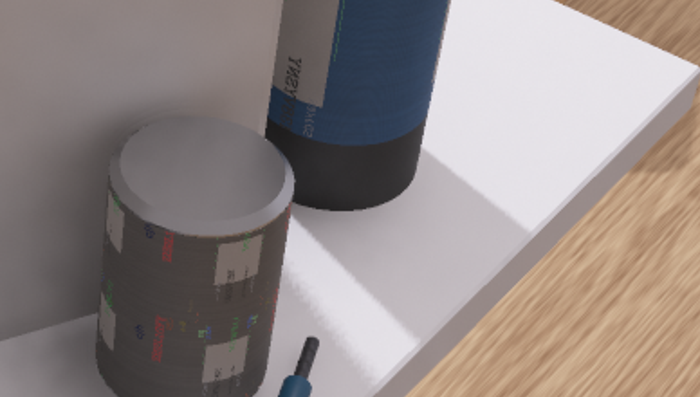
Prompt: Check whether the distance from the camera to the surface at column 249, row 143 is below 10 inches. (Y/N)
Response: N.

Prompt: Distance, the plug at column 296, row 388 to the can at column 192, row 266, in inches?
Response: 3.7

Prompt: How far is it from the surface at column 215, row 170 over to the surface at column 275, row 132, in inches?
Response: 5.9

